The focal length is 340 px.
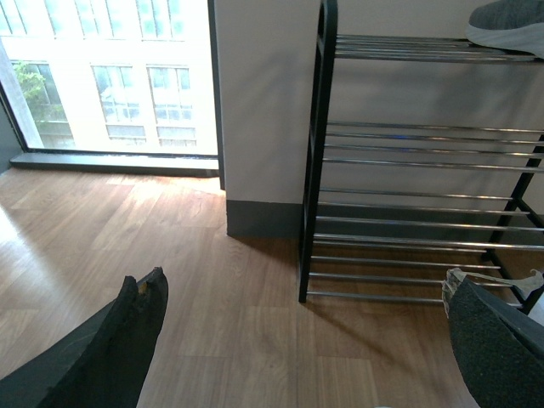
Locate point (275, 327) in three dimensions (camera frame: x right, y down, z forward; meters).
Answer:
(0.009, 0.242, 0.689)

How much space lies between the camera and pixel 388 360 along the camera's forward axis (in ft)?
2.071

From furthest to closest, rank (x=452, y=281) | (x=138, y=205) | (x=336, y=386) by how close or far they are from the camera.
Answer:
(x=138, y=205) → (x=336, y=386) → (x=452, y=281)

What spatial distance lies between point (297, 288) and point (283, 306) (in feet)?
0.195

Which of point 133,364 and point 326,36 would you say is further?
point 326,36

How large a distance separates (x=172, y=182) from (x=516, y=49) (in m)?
1.032

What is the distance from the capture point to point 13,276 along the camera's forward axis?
81.1 centimetres

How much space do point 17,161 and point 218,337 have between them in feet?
4.053

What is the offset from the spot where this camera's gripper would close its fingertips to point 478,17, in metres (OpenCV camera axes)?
(0.302, -0.308, 0.402)

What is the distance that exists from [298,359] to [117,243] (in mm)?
579

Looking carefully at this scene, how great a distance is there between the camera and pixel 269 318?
707 mm

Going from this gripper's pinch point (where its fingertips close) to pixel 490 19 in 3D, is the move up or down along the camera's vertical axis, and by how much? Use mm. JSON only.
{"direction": "up", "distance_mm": 294}

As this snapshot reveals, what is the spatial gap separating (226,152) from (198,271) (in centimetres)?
29.4

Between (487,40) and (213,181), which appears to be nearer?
(487,40)

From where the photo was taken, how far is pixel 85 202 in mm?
1116

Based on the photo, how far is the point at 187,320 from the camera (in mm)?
702

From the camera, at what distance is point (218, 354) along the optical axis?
25.23 inches

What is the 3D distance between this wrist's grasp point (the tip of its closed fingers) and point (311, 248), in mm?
583

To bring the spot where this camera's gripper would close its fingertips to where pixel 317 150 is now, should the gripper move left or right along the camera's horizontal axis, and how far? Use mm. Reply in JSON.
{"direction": "right", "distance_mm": 64}

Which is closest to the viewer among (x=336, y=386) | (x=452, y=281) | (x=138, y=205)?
(x=452, y=281)

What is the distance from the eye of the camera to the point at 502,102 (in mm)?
667

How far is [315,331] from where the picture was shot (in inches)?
26.88

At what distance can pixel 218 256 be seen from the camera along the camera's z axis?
0.861 m

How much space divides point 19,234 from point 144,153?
0.576 metres

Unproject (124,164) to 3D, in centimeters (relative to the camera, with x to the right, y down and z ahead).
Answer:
(-57.6, -17.3, 132.5)

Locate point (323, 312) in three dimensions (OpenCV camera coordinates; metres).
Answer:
(0.110, 0.221, 0.721)
